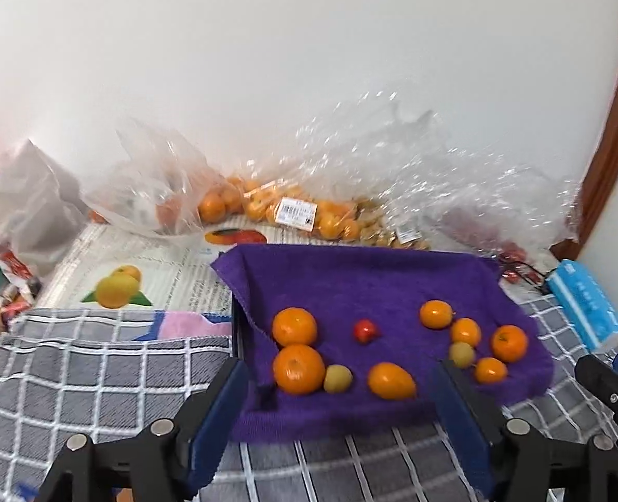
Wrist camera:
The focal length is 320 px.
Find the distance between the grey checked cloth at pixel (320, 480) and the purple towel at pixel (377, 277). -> I get 0.254 m.
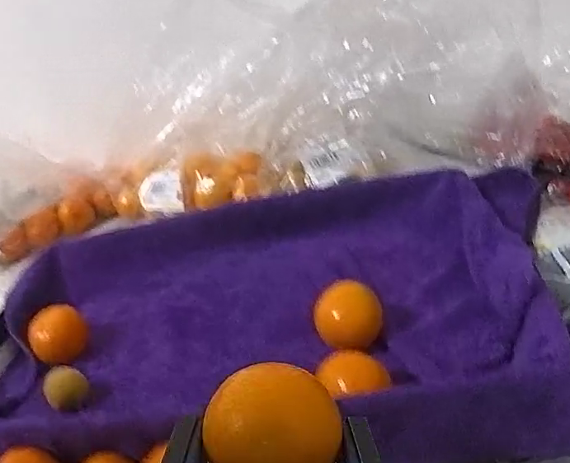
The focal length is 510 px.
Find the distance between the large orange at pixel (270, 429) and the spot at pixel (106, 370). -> I get 0.216 m.
